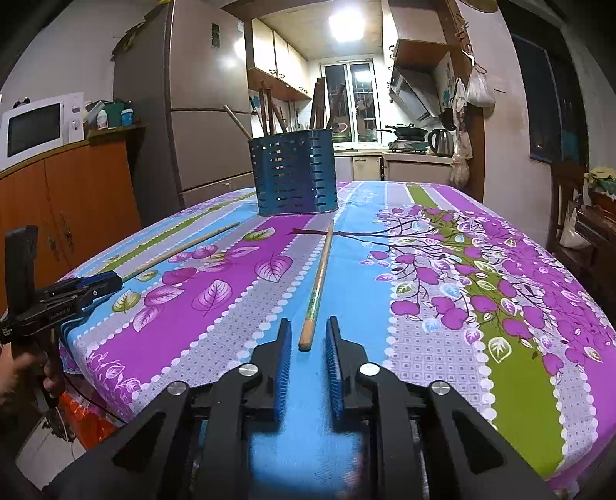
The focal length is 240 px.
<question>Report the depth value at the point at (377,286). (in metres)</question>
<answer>That's 0.176 m.</answer>
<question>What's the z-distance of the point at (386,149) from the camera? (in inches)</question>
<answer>About 108.5 in.</answer>
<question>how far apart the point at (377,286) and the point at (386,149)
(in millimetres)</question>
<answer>approx 3157 mm</answer>
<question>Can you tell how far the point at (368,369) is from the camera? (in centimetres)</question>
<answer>7.5 cm.</answer>
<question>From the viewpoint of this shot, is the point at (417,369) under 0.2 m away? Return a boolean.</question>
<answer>True</answer>
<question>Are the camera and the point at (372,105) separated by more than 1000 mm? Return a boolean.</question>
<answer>True</answer>
